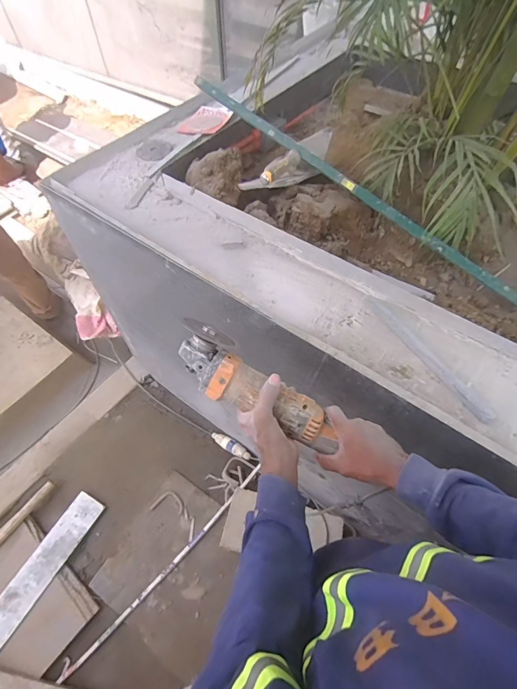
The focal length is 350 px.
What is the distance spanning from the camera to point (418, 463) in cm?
47.5

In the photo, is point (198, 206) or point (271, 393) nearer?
point (271, 393)

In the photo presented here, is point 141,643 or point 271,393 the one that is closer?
point 271,393

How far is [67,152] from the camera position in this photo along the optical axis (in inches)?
87.18

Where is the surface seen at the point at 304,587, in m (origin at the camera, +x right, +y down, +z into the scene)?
(0.050, 0.266, 0.383)

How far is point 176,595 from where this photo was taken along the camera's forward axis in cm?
119.5

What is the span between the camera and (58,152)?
2193mm

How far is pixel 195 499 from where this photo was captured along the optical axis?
1.34 metres

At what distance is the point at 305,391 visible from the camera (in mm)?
797

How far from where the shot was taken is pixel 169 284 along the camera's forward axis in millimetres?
837

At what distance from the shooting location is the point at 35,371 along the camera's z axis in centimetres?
168.3

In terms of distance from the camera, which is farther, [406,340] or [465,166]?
[465,166]

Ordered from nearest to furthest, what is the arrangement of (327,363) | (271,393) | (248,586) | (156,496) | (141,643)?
(248,586)
(271,393)
(327,363)
(141,643)
(156,496)

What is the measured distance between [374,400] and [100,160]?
956 mm

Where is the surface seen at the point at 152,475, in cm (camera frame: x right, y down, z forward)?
(-42.1, 52.2, 139.7)

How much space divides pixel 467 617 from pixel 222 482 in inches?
50.39

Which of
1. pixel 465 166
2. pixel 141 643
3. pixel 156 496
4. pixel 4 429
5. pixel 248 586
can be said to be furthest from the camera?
pixel 4 429

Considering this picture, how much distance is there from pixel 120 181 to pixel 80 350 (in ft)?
4.35

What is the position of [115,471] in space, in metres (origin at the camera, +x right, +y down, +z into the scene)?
(-0.580, 0.516, 1.417)

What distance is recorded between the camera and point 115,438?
1.49 metres

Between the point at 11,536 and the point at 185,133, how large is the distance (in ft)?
4.87

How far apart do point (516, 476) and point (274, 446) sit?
1.231ft

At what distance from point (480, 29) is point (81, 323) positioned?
1.64m
